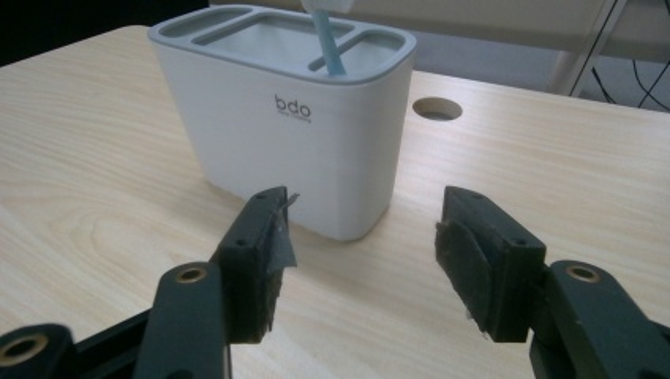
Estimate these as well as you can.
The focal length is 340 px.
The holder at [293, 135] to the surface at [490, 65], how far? approx. 78.9 inches
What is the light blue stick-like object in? It is in one of the compartments of the white container.
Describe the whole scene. A white container with a grey-blue divided top stands on a light wooden table, with a light blue stick-like object in one of its compartments. Two dark gripper fingers reach in from the bottom of the view, and there is a round hole in the table behind them. Some dark cables are visible in the background at the upper right.
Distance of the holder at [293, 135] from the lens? approx. 7.2 inches
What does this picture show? It shows a robot gripper's dark fingers open in front of a white divided container on a wooden table.
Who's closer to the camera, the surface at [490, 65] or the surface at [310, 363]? the surface at [310, 363]
